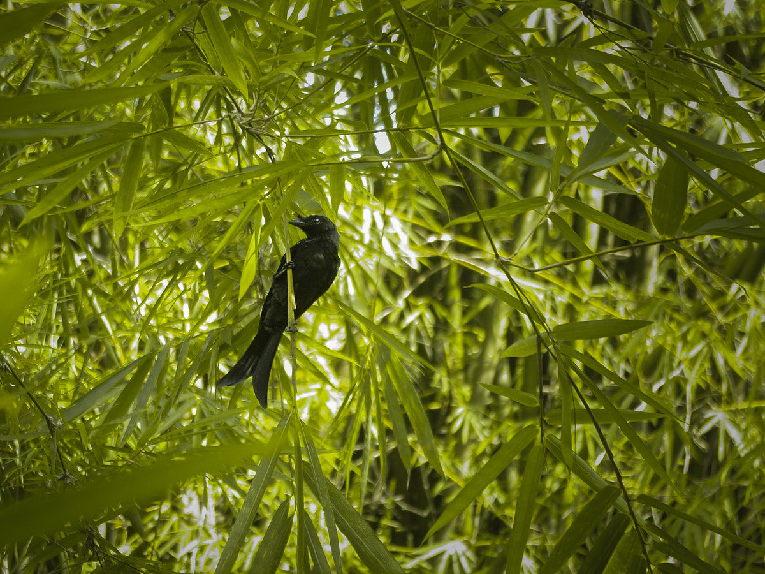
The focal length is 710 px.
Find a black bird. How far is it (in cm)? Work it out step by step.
Location: (275, 305)
Edges: (236, 383), (328, 220)
Size in the image = sqrt((328 - 236)**2 + (383 - 220)**2) = 187 px
True size ~ 24.7 cm
Depth = focal length * true size / size in the image = 710 * 24.7 / 187 = 93.8 cm
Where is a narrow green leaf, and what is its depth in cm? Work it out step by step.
Location: (697, 521)
Edges: (637, 495), (764, 550)
Size in the image = sqrt((764 - 637)**2 + (550 - 495)**2) = 138 px
True size ~ 14.7 cm
Depth = focal length * true size / size in the image = 710 * 14.7 / 138 = 75.6 cm
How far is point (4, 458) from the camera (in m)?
1.310
